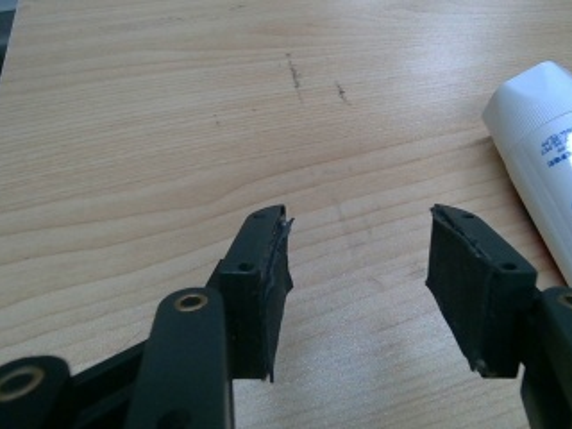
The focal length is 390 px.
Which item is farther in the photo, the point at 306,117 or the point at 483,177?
the point at 306,117

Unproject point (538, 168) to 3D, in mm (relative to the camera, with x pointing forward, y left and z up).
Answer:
(131, -90, 16)

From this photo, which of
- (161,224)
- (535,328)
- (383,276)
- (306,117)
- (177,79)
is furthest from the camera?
(177,79)

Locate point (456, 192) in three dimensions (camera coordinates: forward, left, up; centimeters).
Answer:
(15.8, -7.2, 0.9)

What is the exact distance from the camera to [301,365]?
0.126 meters

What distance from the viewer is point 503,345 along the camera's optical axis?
0.234ft

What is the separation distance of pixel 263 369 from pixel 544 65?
0.151 metres

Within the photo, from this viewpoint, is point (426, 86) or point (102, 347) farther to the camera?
point (426, 86)

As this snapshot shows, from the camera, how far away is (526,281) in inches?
2.63

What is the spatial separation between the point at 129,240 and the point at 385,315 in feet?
0.335

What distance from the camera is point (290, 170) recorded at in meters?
0.171

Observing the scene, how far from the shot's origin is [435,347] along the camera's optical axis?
0.125 metres

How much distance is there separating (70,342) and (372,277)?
106 mm

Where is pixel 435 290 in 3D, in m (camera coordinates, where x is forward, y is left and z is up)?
(0.100, -0.040, -0.020)

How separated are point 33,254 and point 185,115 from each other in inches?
3.48

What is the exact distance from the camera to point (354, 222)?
0.505ft

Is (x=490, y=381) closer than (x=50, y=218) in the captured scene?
Yes

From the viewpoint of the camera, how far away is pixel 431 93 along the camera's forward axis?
19.2cm

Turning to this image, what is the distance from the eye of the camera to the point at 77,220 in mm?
165

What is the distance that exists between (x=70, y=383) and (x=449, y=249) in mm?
77

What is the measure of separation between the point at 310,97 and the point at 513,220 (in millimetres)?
111

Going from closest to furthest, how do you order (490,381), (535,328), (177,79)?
(535,328)
(490,381)
(177,79)

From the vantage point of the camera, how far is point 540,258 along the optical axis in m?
0.139
